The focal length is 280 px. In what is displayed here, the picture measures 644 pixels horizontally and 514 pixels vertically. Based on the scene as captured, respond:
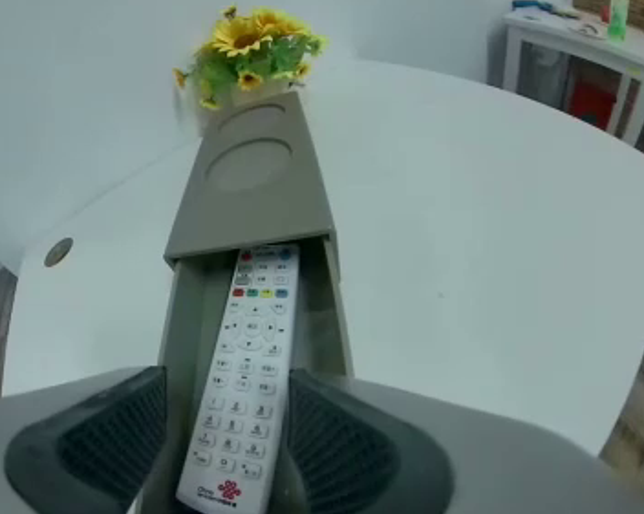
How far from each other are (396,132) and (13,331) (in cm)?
56.5

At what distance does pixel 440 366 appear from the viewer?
0.179 meters

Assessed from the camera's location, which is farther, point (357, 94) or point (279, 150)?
point (357, 94)

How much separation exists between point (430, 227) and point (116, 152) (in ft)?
1.519

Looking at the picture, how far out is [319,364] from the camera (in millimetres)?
172

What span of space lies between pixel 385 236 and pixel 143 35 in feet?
1.435

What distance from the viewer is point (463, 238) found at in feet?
0.784

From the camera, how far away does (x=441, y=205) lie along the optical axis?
0.865ft

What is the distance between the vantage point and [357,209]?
0.892 ft

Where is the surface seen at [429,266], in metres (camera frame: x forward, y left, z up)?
(0.226, -0.085, -0.008)

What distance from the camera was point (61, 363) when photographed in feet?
0.596

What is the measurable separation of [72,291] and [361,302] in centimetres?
32.1

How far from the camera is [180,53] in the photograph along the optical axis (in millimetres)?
332

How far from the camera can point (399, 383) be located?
0.175 m

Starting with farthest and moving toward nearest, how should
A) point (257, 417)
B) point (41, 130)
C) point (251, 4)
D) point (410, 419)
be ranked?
point (251, 4), point (41, 130), point (257, 417), point (410, 419)

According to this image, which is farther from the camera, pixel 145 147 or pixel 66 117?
pixel 145 147

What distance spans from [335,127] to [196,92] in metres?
0.230

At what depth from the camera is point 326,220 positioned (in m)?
0.169

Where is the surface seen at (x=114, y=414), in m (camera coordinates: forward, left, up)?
(0.055, 0.052, -0.045)

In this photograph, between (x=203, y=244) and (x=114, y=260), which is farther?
(x=114, y=260)

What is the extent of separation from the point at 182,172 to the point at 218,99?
13.3 cm

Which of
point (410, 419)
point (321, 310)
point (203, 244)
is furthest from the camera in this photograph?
point (321, 310)

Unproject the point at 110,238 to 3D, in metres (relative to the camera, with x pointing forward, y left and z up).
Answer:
(0.289, 0.274, 0.022)
